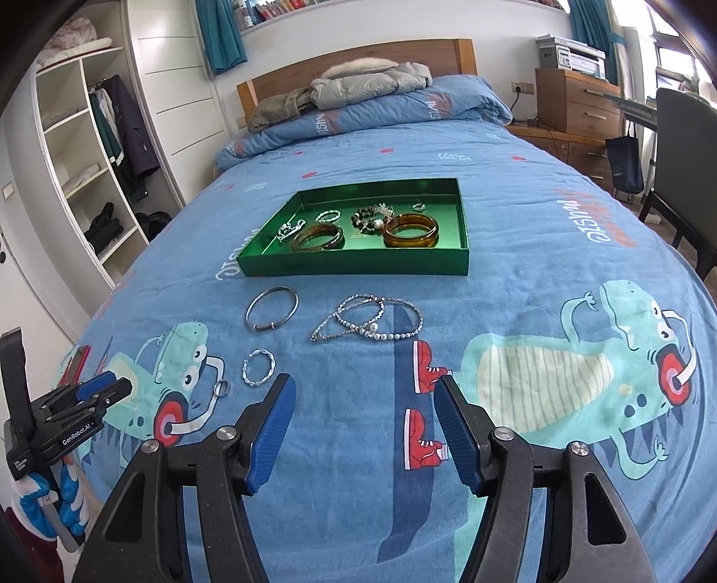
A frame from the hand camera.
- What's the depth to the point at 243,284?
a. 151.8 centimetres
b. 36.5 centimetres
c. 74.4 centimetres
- b
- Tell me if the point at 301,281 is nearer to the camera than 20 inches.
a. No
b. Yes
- b
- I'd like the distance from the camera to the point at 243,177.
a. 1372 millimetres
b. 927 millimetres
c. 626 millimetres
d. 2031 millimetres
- b
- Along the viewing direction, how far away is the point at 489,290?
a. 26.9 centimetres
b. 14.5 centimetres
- a
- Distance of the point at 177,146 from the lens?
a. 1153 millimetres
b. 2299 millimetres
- a
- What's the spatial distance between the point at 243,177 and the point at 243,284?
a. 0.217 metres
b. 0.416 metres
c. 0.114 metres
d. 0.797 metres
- d
